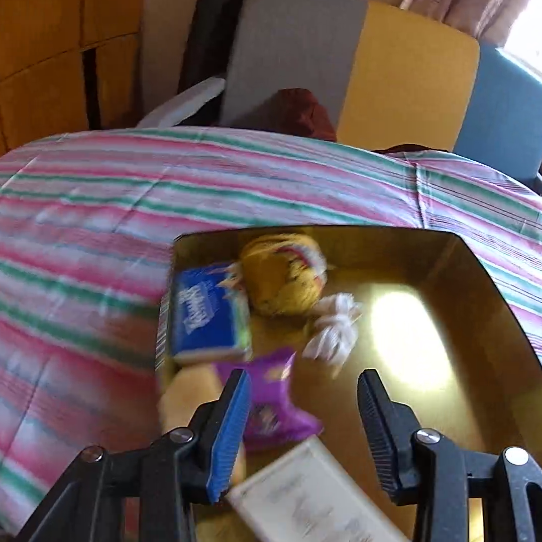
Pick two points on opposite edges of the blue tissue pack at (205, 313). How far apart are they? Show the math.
Actual span ≈ 6.0 cm
Edges: (165, 315), (249, 311)
Apparent span = sqrt((249 - 165)^2 + (315 - 311)^2) = 84 px
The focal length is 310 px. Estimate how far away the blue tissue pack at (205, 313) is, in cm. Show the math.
Depth = focal length * actual span / apparent span = 310 * 6.0 / 84 = 22.1 cm
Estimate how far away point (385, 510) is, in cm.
16.8
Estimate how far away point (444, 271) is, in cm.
30.8
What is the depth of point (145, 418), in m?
0.183
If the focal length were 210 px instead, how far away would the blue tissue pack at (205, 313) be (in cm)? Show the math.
Depth = focal length * actual span / apparent span = 210 * 6.0 / 84 = 15.0 cm
